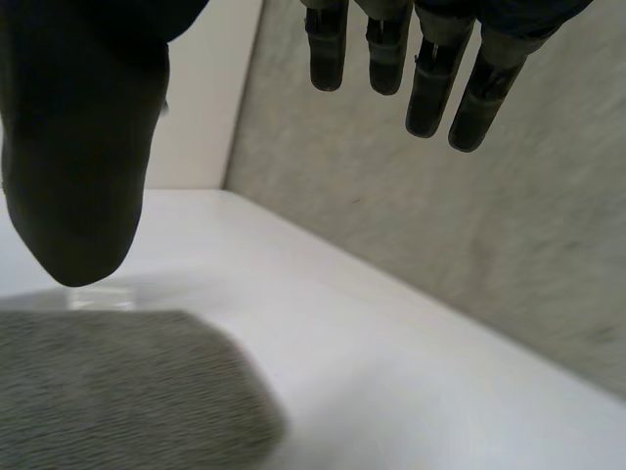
(1) What's the distance from my viewpoint to the point at (167, 225)?
Solution: 24.6 inches
(2) How far into the scene is the point at (152, 200), counting from the camera?
Solution: 28.0 inches
(3) Which is closer: the point at (271, 444), the point at (210, 295)?
Solution: the point at (271, 444)
(4) How much distance lies between the point at (152, 200) and the point at (456, 192), point to point?
Solution: 21.0 inches
(5) I'd like to know which is nearer the camera: the point at (24, 343) or the point at (456, 192).
Solution: the point at (24, 343)
(6) What's the depth of the point at (501, 317) in this frame?
Solution: 23.1 inches
